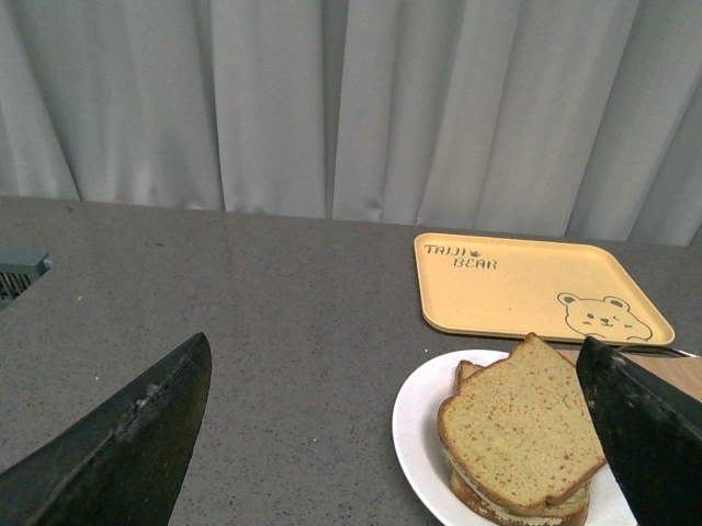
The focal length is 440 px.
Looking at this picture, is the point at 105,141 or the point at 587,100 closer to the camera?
the point at 587,100

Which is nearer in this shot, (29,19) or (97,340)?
(97,340)

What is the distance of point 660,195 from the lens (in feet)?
2.344

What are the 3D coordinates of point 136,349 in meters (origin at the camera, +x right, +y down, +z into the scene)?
(-0.233, 0.086, 0.474)

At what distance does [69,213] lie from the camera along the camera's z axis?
730 millimetres

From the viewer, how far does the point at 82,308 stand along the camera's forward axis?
52.9 cm

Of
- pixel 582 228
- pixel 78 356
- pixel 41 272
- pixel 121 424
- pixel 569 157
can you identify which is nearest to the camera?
pixel 121 424

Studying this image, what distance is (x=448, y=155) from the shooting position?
674mm

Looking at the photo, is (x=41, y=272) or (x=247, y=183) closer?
(x=41, y=272)

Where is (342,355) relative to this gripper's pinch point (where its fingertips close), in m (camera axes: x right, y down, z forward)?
(-0.019, 0.076, 0.381)

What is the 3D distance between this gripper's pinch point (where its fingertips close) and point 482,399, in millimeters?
289

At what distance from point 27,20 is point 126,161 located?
22.1 cm

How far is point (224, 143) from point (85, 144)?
0.239m

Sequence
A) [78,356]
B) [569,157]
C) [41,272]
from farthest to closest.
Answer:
[569,157]
[41,272]
[78,356]

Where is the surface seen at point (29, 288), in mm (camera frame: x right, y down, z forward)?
(-413, 24, 556)

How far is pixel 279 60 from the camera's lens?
60.9cm

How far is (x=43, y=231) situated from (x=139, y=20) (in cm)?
35.1

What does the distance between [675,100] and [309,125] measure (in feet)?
1.723

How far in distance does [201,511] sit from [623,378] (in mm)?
342

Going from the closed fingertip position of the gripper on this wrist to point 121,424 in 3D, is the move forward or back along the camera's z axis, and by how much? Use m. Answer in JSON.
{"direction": "back", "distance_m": 0.033}

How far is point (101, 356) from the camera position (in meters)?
0.463

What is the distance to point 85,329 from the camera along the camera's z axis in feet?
1.632

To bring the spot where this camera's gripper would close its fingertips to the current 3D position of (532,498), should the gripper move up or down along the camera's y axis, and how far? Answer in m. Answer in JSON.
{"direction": "down", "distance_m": 0.140}

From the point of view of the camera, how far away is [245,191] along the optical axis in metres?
0.736

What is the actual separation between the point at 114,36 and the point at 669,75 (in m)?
0.781

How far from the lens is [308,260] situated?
644 millimetres

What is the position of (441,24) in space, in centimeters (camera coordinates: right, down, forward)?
(12.2, -32.9, 58.3)
